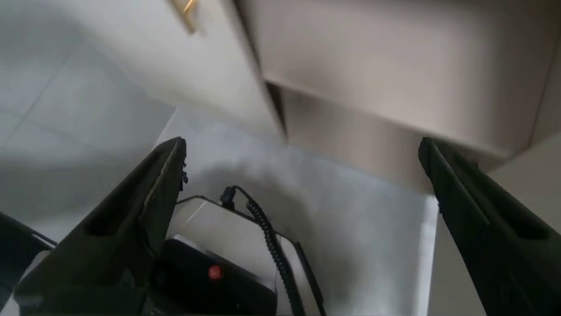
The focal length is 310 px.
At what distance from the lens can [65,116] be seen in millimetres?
663

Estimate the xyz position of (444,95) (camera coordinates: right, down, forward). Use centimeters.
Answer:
(23.4, -8.9, 43.5)

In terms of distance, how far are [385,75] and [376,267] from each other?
1.585 feet

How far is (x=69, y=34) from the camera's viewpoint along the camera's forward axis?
1.969 ft

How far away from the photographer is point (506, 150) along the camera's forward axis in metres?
0.40

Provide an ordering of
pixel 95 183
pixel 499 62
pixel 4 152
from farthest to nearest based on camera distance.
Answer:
pixel 95 183 → pixel 4 152 → pixel 499 62

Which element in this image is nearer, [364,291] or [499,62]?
[499,62]

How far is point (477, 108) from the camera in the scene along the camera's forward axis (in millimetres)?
420

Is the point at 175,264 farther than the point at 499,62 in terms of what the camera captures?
Yes

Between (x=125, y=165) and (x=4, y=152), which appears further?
(x=125, y=165)

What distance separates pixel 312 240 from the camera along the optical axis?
2.596ft

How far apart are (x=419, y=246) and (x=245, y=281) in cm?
41.2

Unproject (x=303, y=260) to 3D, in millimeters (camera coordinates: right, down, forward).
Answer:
(54, 230, 698)

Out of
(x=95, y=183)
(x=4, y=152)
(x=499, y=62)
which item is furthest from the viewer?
(x=95, y=183)

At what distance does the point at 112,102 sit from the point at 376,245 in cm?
73.1

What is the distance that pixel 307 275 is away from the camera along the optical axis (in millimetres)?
670

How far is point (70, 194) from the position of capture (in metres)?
0.75

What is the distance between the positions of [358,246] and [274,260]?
8.85 inches

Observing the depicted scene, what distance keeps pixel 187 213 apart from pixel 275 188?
0.788ft

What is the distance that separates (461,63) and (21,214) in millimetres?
889

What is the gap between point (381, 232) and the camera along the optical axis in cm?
75.5

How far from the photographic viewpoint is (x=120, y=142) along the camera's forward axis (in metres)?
0.82

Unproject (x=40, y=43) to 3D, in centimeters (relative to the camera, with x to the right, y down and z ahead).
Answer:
(-44.4, -21.2, 56.9)
